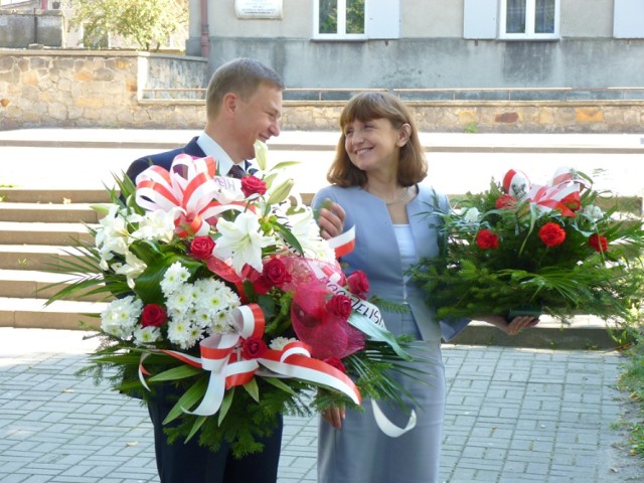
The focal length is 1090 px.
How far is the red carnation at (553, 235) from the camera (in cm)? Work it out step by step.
Edge pixels: (538, 234), (566, 234)
Physical span ≈ 9.0 cm
Apparent span = 566 - 538 = 28 px
Depth = focal length * physical span / apparent span = 1090 * 9.0 / 28 = 350.4 cm
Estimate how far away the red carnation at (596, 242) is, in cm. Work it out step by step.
Edge pixels: (588, 242), (607, 242)
Physical span ≈ 6.5 cm
Apparent span = 607 - 588 = 19 px
Depth = focal length * physical span / apparent span = 1090 * 6.5 / 19 = 372.9 cm
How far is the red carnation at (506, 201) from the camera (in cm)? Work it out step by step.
Edge pixels: (495, 202), (517, 201)
Physical span ≈ 7.5 cm
Apparent span = sqrt((517 - 495)^2 + (202 - 201)^2) = 22 px
Depth = focal length * physical span / apparent span = 1090 * 7.5 / 22 = 371.6 cm
